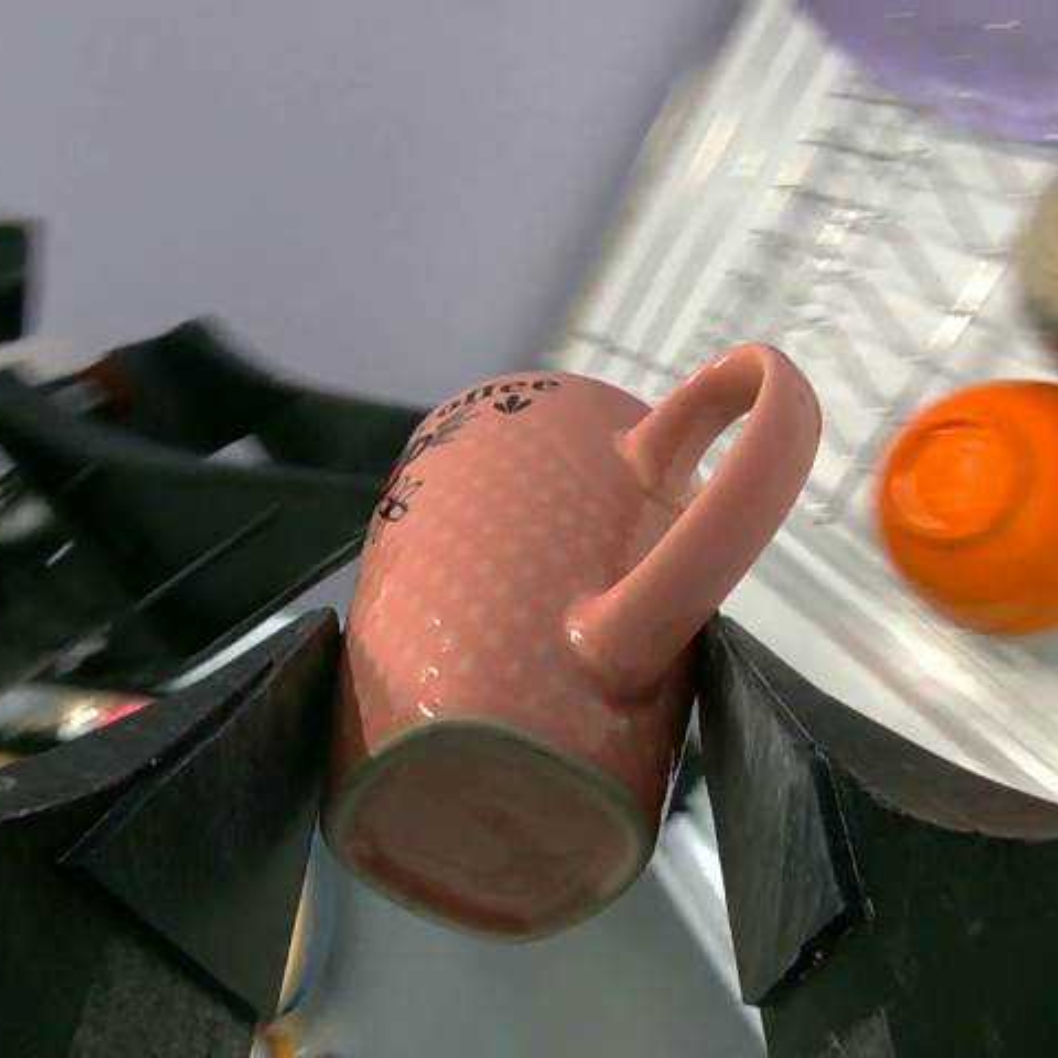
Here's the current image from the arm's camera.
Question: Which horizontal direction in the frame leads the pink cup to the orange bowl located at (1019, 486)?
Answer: right

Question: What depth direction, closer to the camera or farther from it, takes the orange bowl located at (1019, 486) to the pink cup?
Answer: closer

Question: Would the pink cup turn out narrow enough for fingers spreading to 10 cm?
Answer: yes

